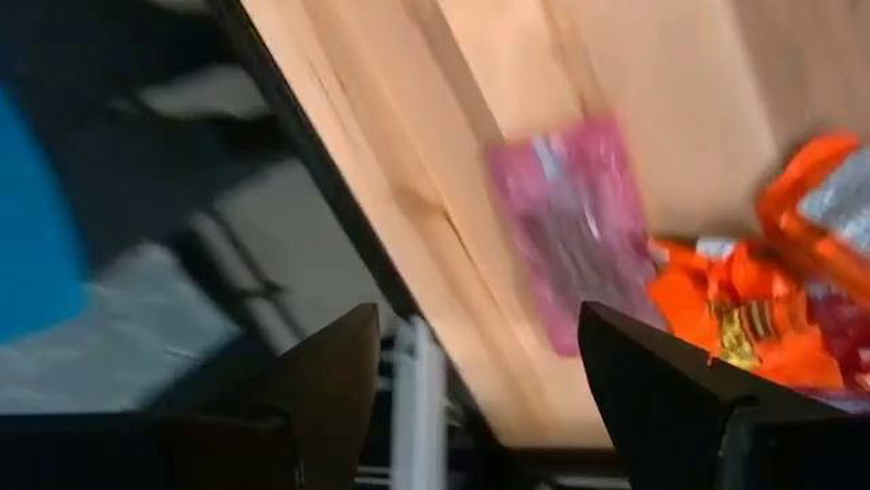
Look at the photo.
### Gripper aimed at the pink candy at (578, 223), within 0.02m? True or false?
False

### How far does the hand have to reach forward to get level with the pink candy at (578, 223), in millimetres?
88

